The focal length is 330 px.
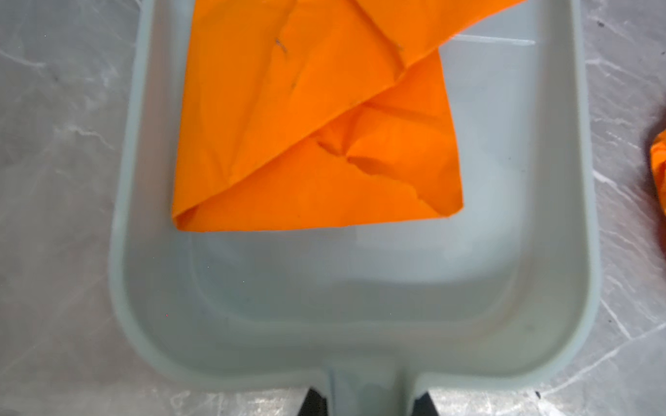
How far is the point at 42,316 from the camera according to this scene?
0.15m

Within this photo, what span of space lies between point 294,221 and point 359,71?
1.48 inches

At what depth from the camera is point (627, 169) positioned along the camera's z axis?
141 mm

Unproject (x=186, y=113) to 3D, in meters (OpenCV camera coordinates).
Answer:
(-0.039, -0.024, 0.094)

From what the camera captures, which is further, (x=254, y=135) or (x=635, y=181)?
(x=635, y=181)

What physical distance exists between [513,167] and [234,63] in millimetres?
87

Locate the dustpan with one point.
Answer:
(367,283)

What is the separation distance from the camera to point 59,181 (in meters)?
0.15

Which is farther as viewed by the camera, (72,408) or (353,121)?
(72,408)

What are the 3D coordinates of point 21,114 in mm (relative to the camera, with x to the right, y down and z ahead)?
(-129, -37, 151)

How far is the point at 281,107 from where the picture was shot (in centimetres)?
7.9

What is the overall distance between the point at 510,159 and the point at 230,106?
0.278 ft

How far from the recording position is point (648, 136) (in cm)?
14.2

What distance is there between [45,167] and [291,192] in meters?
0.13

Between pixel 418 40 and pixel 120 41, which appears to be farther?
pixel 120 41

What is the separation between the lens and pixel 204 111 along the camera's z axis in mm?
89

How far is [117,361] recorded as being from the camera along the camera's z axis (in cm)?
14.4

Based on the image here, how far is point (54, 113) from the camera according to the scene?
0.15 m
